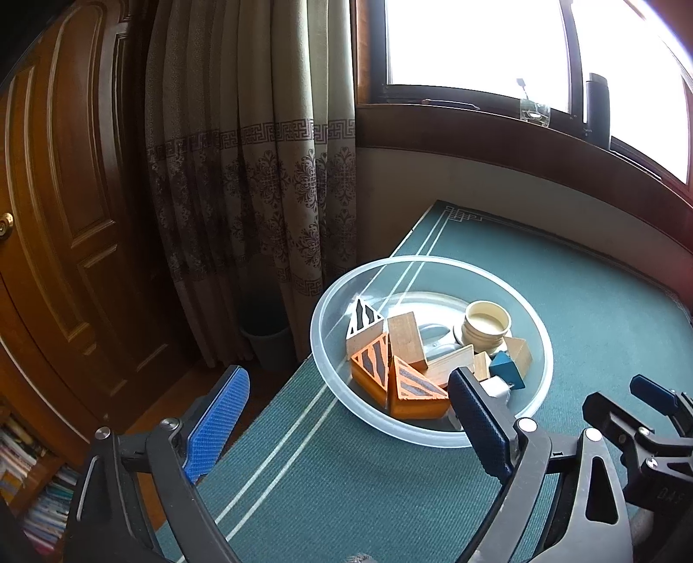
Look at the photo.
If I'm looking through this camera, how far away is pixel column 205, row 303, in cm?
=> 80.9 cm.
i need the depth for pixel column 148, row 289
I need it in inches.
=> 30.4 in.
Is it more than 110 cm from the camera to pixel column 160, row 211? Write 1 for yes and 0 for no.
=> 0
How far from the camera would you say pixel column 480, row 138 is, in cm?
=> 44.1 cm.
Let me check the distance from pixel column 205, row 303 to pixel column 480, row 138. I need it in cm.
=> 91.8 cm.
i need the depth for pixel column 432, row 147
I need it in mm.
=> 510 mm.
